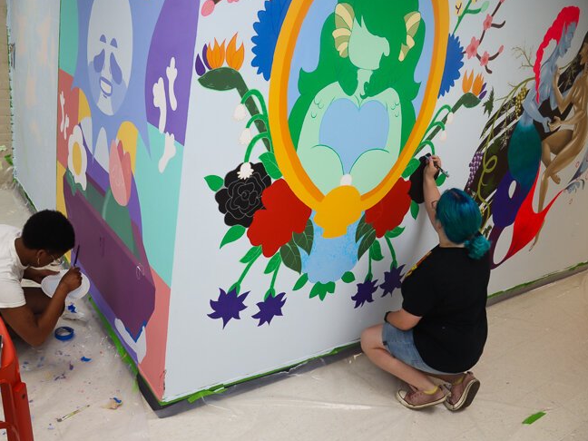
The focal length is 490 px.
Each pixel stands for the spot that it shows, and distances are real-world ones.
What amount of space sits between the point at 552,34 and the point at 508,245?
1.18 metres

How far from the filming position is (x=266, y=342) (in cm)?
206

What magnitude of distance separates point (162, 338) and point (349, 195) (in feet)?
2.99

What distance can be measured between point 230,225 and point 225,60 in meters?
0.56

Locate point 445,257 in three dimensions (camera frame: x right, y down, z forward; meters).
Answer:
(0.59, 0.14, 1.94)

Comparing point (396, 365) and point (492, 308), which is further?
point (492, 308)

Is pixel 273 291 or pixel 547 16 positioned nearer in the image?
pixel 273 291

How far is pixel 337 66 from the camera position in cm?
175

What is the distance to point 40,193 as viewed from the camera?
322 centimetres

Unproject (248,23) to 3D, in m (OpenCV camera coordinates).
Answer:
(-0.14, -0.60, 1.50)

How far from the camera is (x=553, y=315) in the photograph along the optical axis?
309cm

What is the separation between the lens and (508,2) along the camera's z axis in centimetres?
219

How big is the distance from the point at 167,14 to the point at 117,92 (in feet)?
1.73

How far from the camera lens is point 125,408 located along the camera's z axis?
1.88 meters

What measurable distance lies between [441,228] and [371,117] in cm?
52

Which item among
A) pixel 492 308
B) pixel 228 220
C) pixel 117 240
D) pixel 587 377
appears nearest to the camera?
pixel 228 220

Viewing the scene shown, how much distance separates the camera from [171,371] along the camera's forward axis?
1.83 metres

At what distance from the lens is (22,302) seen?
1808 millimetres

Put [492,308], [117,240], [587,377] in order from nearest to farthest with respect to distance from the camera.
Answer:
1. [117,240]
2. [587,377]
3. [492,308]

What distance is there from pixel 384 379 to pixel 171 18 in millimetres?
1765

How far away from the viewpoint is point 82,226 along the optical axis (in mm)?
2498

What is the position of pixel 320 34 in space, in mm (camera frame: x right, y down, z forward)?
(90, -626, 1657)
